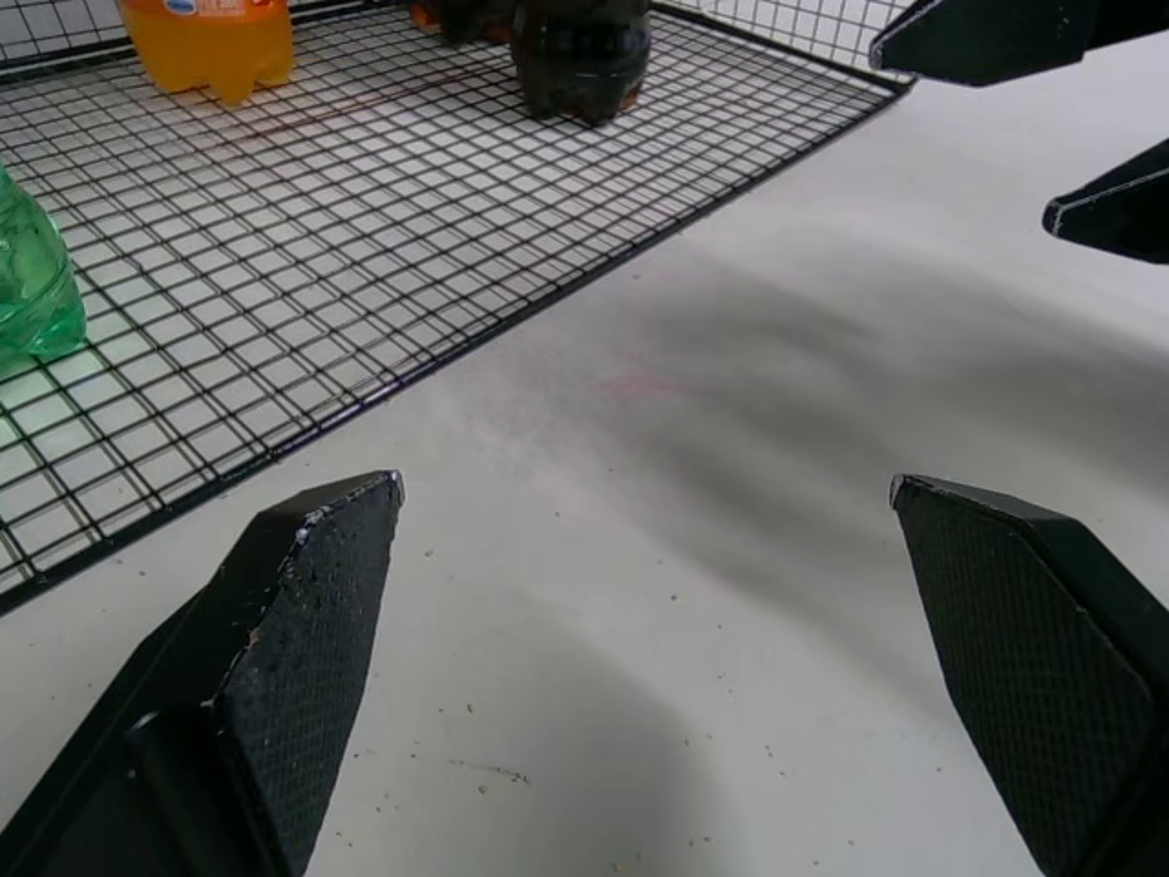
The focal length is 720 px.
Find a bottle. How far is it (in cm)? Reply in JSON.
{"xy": [229, 46], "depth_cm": 29.0}
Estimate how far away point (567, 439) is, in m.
0.18
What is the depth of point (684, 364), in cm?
20.7
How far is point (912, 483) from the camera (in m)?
0.10
